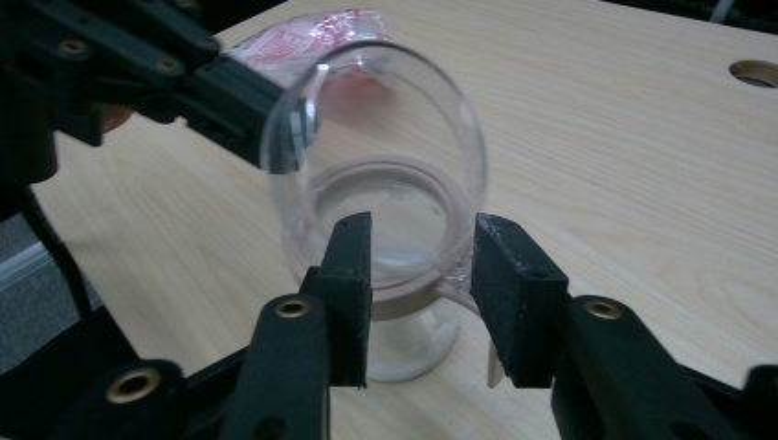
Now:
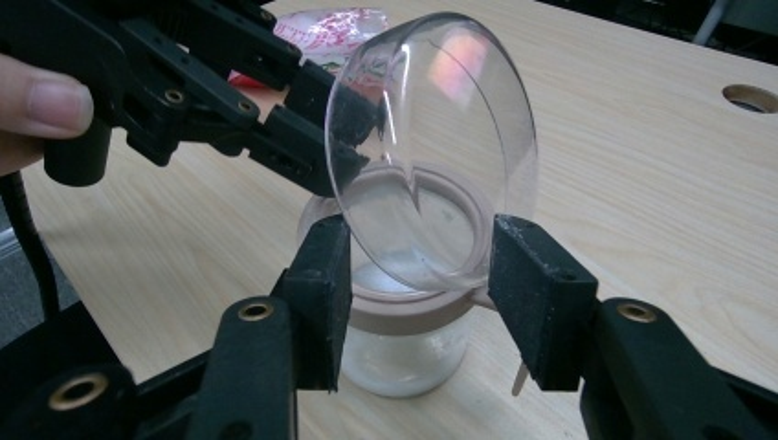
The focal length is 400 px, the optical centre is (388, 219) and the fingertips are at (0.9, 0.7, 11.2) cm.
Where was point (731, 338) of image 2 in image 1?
[730, 318]
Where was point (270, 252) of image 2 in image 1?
[275, 251]
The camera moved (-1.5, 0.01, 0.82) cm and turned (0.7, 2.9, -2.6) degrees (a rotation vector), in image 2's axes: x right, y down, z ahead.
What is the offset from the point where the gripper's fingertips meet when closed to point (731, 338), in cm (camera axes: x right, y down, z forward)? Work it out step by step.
In image 1: (730, 318)
Lens distortion: small
Without the rotation = (730, 318) rotated by (-0.7, -2.9, 2.6) degrees = (693, 334)
Disparity in x = 693 - 731 = -38 px
Pixels from centre = 693 - 388 = 305 px
Depth = (focal length * move right - pixels from centre * move ahead) / disparity = (400 * (-1.5) - 305 * 0.82) / (-38) = (-600 - 250.1) / (-38) = -850.1 / (-38) = 22.4 cm
Right of the camera: about 19.4 cm
Down from the camera: about 6.7 cm
Offset = (right, down, depth) - fingertips = (19.4, 6.7, 22.4) - (0.9, 0.7, 11.2) = (18.5, 6.0, 11.2) cm
Is that point where the fingertips would close? no
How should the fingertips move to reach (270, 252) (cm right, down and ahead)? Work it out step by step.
In image 1: (275, 251)
Lens distortion: small
Without the rotation = (275, 251) rotated by (-0.7, -2.9, 2.6) degrees = (251, 251)
Disparity in x = 251 - 270 = -19 px
Pixels from centre = 251 - 388 = -137 px
Depth = (focal length * move right - pixels from centre * move ahead) / disparity = (400 * (-1.5) - (-137) * 0.82) / (-19) = (-600 - (-112.34)) / (-19) = -487.66 / (-19) = 25.7 cm
Right of the camera = (x - centre x) * depth / focal length = (270 - 388) * 25.7 / 400 = -7.6 cm
Down from the camera = (y - centre y) * depth / focal length = (252 - 219) * 25.7 / 400 = 2.1 cm
Offset = (right, down, depth) - fingertips = (-7.6, 2.1, 25.7) - (0.9, 0.7, 11.2) = (-8.5, 1.4, 14.5) cm
Is that point where the fingertips would close? no
